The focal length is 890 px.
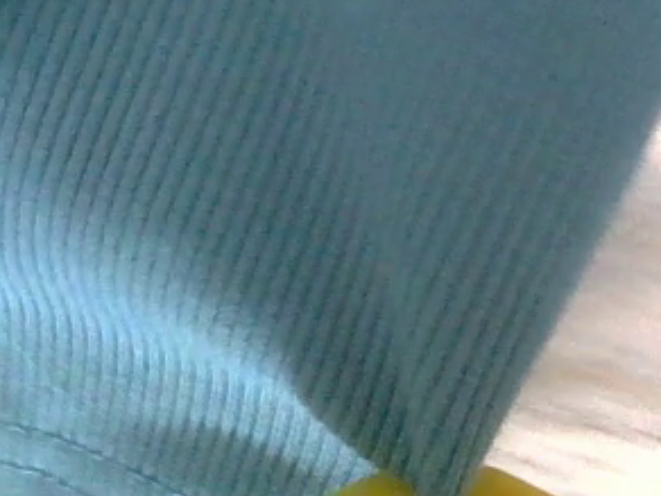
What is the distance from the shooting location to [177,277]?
9.6 centimetres

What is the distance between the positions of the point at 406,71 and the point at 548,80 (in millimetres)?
14

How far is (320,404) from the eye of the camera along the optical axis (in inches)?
3.94

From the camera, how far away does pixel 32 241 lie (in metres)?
0.096

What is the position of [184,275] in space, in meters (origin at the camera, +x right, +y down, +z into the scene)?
(-0.015, 0.003, 0.096)

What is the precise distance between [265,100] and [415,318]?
0.090ft

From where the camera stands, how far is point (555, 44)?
0.083m

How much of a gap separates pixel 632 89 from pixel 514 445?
0.048 metres

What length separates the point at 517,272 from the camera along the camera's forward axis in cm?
9.3

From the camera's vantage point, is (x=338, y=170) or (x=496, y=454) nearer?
(x=338, y=170)

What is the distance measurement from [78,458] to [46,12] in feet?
0.179

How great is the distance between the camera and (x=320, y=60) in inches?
3.39

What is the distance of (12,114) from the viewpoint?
3.58 inches

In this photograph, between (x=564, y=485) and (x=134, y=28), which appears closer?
(x=134, y=28)

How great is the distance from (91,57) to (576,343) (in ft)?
0.200

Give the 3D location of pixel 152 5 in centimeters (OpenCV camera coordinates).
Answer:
(-1.7, -2.3, 8.6)

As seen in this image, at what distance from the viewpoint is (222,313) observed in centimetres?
9.7

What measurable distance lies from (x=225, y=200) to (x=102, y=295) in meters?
0.018

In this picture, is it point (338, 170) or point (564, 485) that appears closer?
point (338, 170)

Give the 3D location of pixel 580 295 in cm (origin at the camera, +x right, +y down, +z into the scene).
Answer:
(2.8, 0.5, 9.8)

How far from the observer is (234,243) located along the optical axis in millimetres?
95
